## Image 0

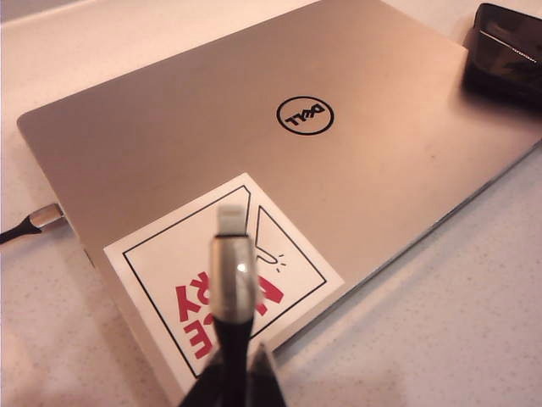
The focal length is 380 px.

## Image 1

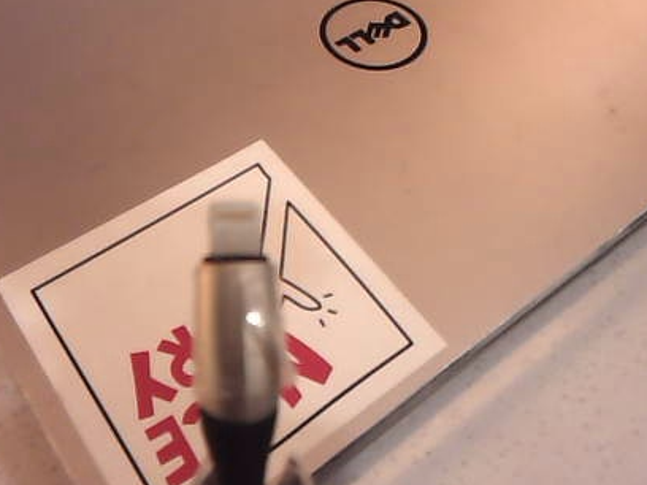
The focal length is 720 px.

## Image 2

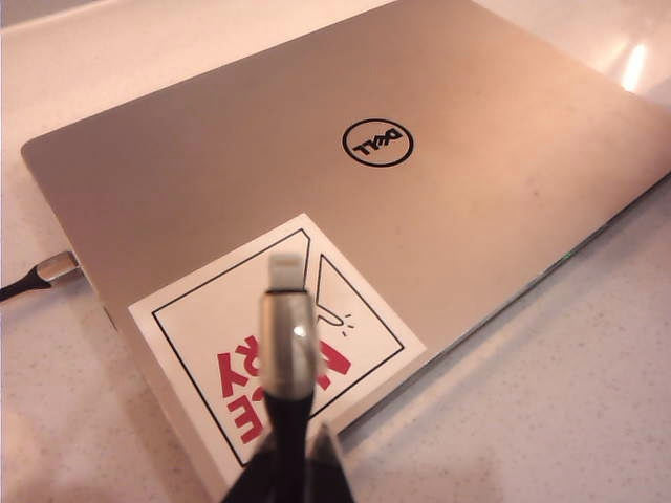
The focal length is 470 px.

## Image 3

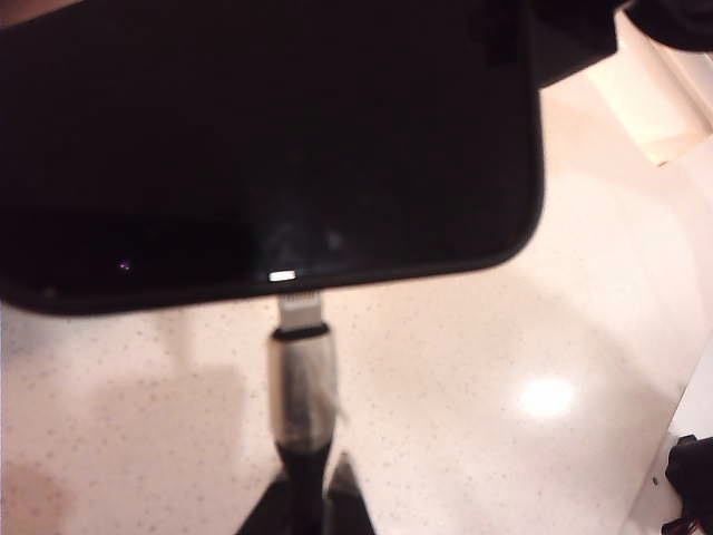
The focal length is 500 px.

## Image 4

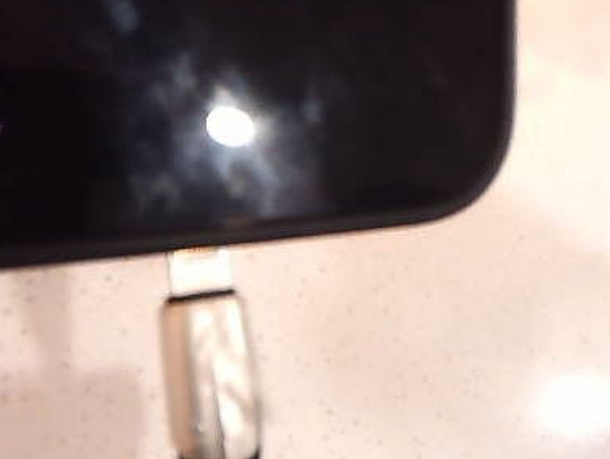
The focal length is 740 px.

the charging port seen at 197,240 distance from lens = 0.08 m
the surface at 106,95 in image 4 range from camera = 0.07 m
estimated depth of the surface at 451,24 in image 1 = 0.27 m
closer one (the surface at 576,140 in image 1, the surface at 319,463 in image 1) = The surface at 319,463 in image 1
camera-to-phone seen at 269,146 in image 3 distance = 0.06 m
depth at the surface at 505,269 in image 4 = 0.25 m
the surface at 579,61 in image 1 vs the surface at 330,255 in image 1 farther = The surface at 579,61 in image 1
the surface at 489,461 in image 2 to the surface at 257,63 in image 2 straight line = 0.26 m
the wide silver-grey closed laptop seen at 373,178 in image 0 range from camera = 0.24 m
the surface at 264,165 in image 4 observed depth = 0.08 m
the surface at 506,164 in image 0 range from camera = 0.25 m
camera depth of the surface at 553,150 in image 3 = 0.39 m
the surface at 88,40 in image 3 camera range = 0.06 m
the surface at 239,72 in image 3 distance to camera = 0.06 m
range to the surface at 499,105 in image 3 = 0.08 m
